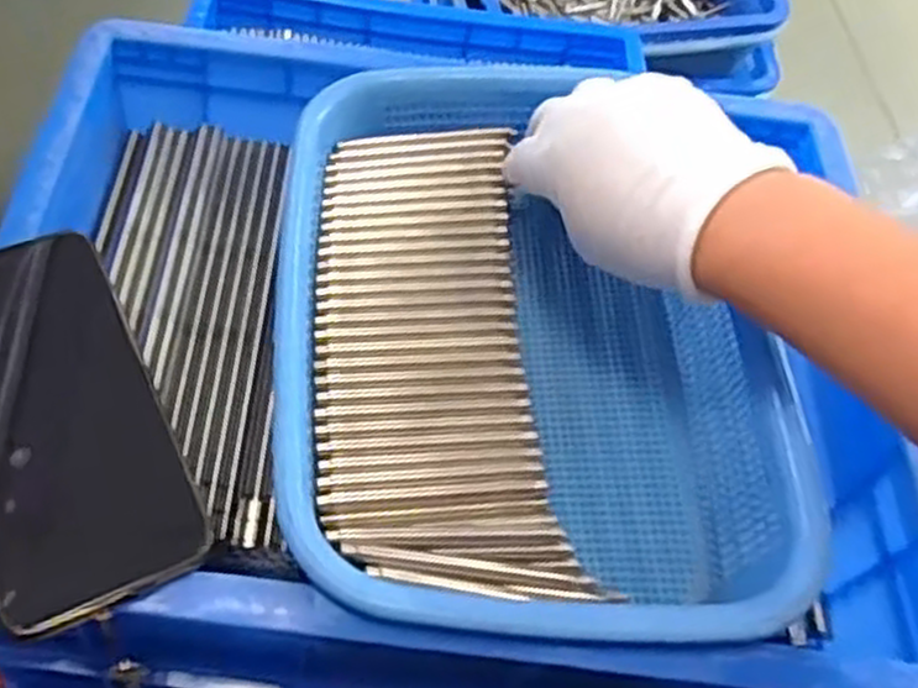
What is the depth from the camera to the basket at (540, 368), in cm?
43.5
